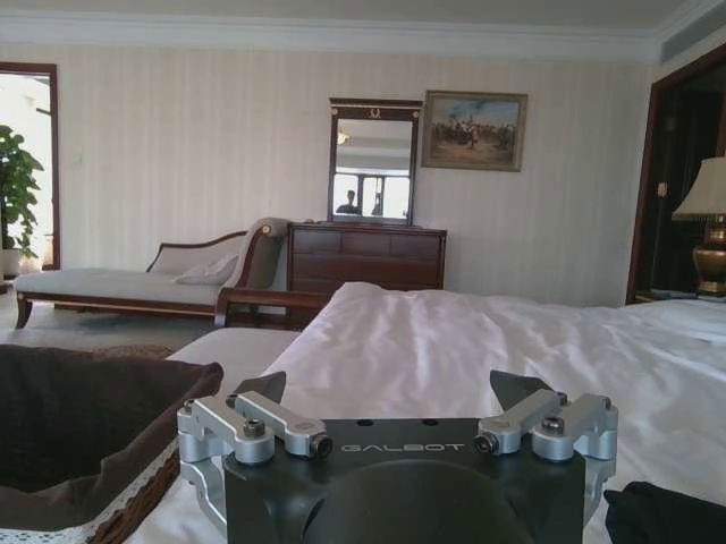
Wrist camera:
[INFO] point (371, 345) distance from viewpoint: 92 cm
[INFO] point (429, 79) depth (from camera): 357 cm
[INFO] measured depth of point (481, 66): 354 cm
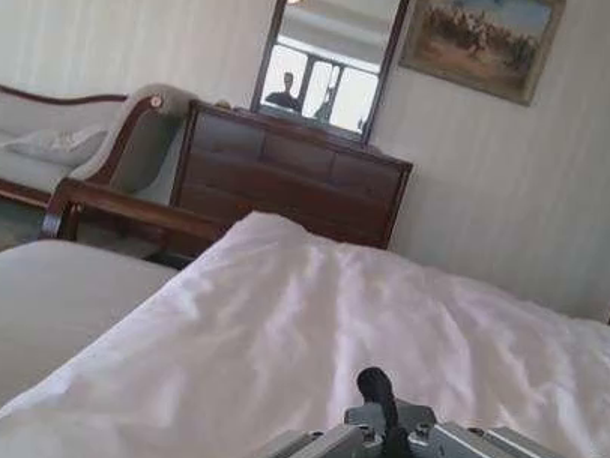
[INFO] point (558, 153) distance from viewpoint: 346 cm
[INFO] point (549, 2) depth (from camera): 334 cm
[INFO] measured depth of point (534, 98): 343 cm
